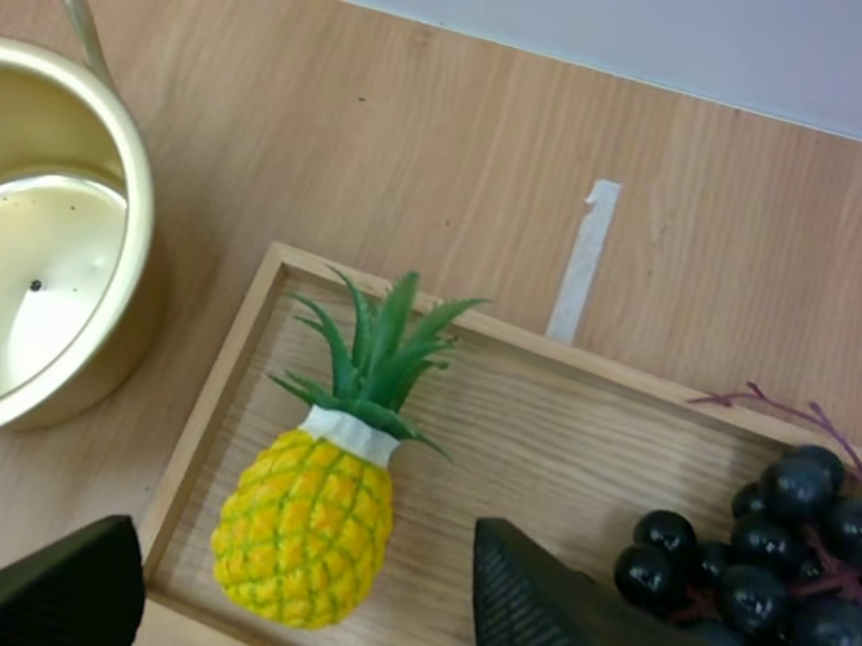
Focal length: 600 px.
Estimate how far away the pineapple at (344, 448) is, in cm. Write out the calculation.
True size ≈ 12.1 cm
Opposite edges: (283, 622), (405, 275)
Apparent size = sqrt((405 - 283)^2 + (622 - 275)^2) = 368 px
Depth = focal length * true size / apparent size = 600 * 12.1 / 368 = 19.7 cm
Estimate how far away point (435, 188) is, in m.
0.28
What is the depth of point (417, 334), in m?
0.21
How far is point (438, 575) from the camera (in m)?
0.24
